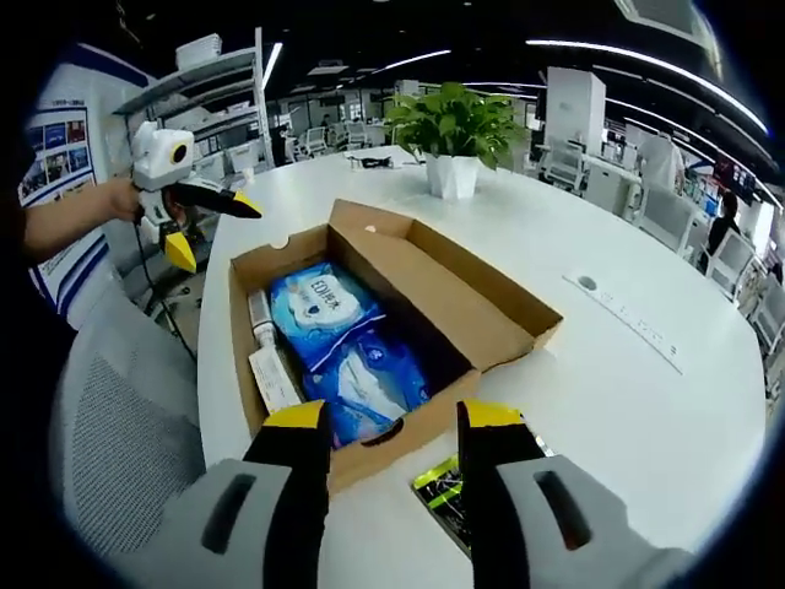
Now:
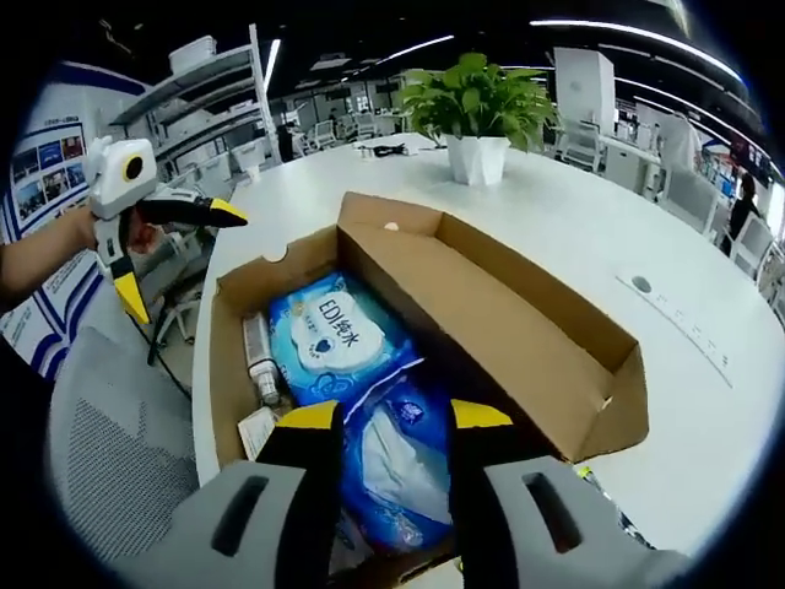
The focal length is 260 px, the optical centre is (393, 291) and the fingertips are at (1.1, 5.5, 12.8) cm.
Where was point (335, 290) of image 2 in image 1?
[324, 274]
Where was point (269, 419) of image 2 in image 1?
[273, 352]
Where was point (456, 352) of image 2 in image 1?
[413, 314]
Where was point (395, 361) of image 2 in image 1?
[366, 316]
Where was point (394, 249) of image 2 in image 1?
[372, 245]
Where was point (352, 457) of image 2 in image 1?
[331, 381]
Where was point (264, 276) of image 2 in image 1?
[268, 260]
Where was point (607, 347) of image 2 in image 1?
[535, 321]
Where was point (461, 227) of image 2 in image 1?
[428, 232]
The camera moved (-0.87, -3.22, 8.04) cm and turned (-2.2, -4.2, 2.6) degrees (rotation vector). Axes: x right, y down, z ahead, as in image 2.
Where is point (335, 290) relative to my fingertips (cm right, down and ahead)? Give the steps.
In image 1: (324, 274)
Lens distortion: small
Without the rotation = (324, 274) rotated by (2.2, 4.2, -2.6) degrees = (343, 267)
Shift in y = 267 - 290 = -23 px
Pixels from centre = 267 - 291 = -24 px
Depth = (focal length × move down - pixels from centre × move ahead) / shift = (260 × (-3.22) - (-24) × 8.04) / (-23) = (-837.2 - (-192.96)) / (-23) = -644.24 / (-23) = 28.0 cm
Right of the camera ≈ -6.4 cm
Down from the camera ≈ -0.1 cm
Offset = (right, down, depth) - fingertips = (-6.4, -0.1, 28.0) - (1.1, 5.5, 12.8) = (-7.5, -5.6, 15.2) cm
Between the fingers? no
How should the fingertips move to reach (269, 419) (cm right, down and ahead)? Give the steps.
In image 1: (273, 352)
Lens distortion: too large to triangulate
Depth ≈ 14.1 cm
Right of the camera ≈ -8.2 cm
Down from the camera ≈ 8.4 cm
Offset = (right, down, depth) - fingertips = (-8.2, 8.4, 14.1) - (1.1, 5.5, 12.8) = (-9.3, 2.9, 1.3) cm
Between the fingers? no
